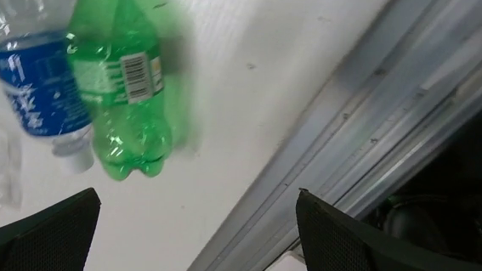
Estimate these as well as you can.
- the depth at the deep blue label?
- approx. 23.7 cm
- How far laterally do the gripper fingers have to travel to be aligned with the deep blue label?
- left: 11.5 cm
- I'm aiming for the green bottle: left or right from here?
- left
